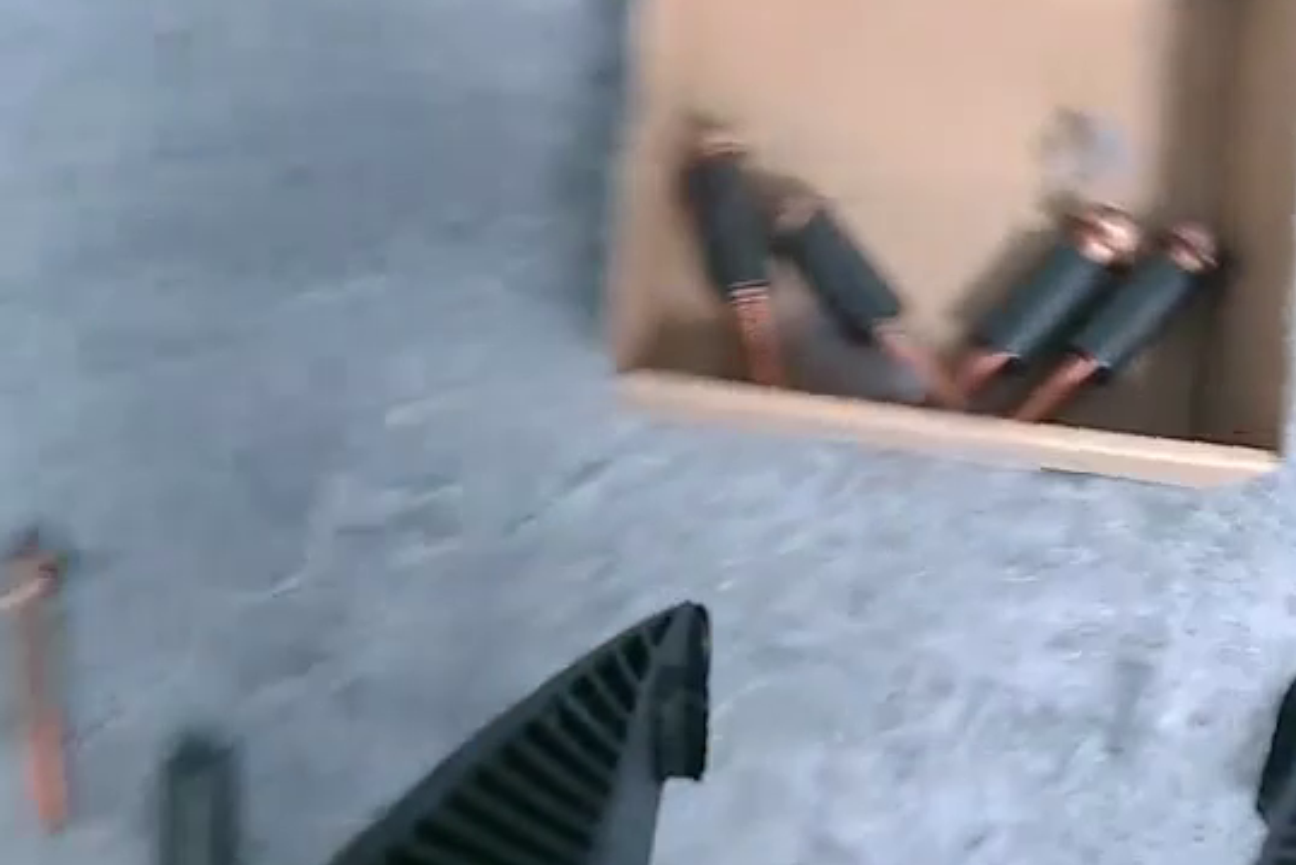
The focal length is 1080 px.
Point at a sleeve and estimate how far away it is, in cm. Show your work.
Location: (201, 808)
Edges: (157, 814), (239, 814)
Size in the image = 239 − 157 = 82 px
Actual size ≈ 2.2 cm
Distance from the camera = focal length × actual size ÷ size in the image = 1080 × 2.2 ÷ 82 = 29.0 cm
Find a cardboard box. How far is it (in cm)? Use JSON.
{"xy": [964, 437], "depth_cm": 25.3}
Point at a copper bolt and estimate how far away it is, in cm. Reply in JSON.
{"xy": [37, 678], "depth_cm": 29.3}
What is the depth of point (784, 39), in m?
0.31
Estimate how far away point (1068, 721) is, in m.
0.29
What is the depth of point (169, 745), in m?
0.29
